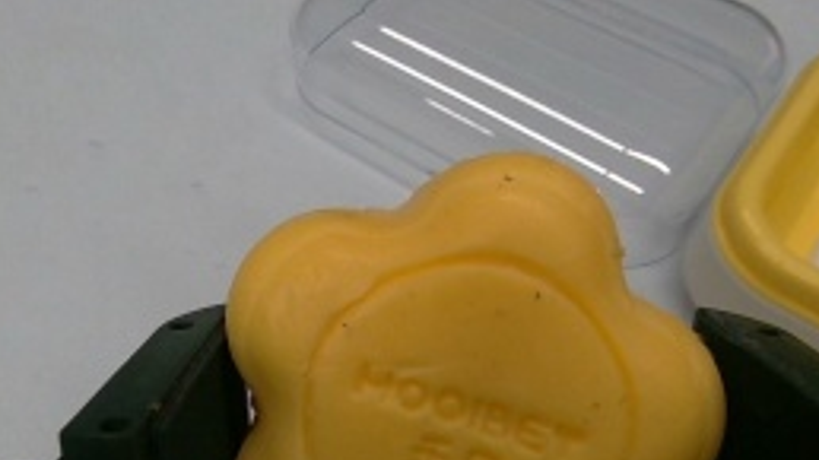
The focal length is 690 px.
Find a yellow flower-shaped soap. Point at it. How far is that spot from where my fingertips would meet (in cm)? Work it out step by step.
Where the fingertips would meet: at (459, 366), depth ≈ 11.2 cm
Yellow flower-shaped soap: at (487, 398), depth ≈ 7.3 cm
Forward = object depth − fingertip depth = 7.3 − 11.2 = -3.9 cm
Right of the fingertips ≈ 0.0 cm
Down from the fingertips ≈ 0.1 cm
Straight-line distance = √(forward² + right² + down²) = √((-3.9)² + 0.0² + 0.1²) = 3.9 cm
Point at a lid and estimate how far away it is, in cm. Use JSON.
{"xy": [477, 49], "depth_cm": 22.4}
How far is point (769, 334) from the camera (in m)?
0.088
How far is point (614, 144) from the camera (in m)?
0.204
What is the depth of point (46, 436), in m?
0.159
